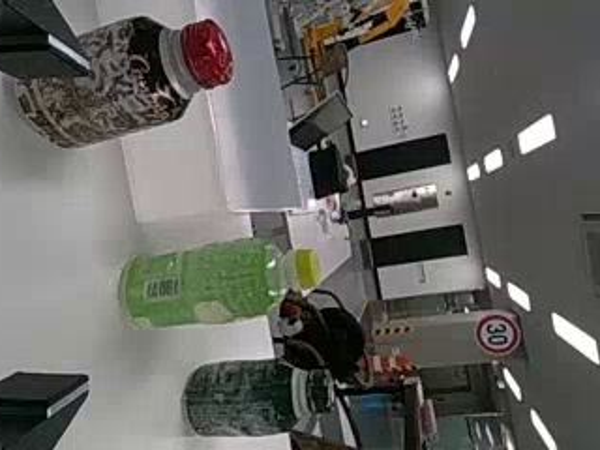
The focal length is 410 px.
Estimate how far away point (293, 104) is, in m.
5.023
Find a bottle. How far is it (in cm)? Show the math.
Pixel: (156, 62)
Edges: (21, 108), (228, 47)
Apparent span = √((228 - 21)² + (108 - 47)²) = 216 px
Real span ≈ 13.0 cm
Depth = focal length · real span / apparent span = 410 · 13.0 / 216 = 24.7 cm
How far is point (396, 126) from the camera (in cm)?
910.3
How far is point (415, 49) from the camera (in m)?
8.822
